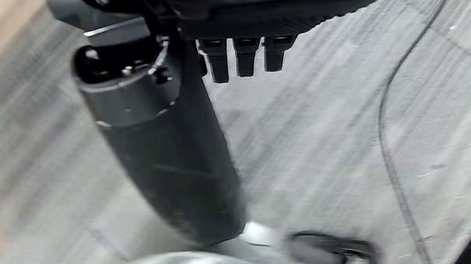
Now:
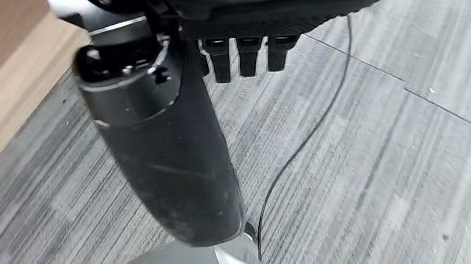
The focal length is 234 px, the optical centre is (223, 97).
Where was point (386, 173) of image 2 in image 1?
[384, 102]
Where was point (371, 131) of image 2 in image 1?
[378, 60]
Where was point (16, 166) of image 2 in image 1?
[31, 50]
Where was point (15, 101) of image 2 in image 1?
out of view
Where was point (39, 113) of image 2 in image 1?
hidden
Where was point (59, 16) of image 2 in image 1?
on the gripper
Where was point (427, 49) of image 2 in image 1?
out of view
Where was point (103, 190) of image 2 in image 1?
hidden
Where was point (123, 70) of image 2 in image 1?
on the gripper
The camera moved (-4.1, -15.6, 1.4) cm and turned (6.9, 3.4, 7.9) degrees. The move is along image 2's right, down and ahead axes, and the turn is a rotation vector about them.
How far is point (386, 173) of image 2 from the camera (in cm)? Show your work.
Same point in image 1: (384, 102)
Lens distortion: small
Without the rotation = (384, 102) rotated by (-6.9, -3.4, -7.9) degrees = (366, 109)
Disparity in y = 109 - 173 = -64 px
Pixels from centre = 109 - 97 = 12 px
Depth = (focal length · move down - pixels from centre · move ahead) / disparity = (234 · (-15.6) - 12 · 1.4) / (-64) = (-3650.4 - 16.8) / (-64) = -3667.2 / (-64) = 57.3 cm
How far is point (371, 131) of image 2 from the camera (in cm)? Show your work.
Same point in image 1: (378, 60)
Lens distortion: small
Without the rotation = (378, 60) rotated by (-6.9, -3.4, -7.9) degrees = (352, 70)
Disparity in y = 70 - 131 = -61 px
Pixels from centre = 70 - 97 = -27 px
Depth = (focal length · move down - pixels from centre · move ahead) / disparity = (234 · (-15.6) - (-27) · 1.4) / (-61) = (-3650.4 - (-37.8)) / (-61) = -3612.6 / (-61) = 59.2 cm
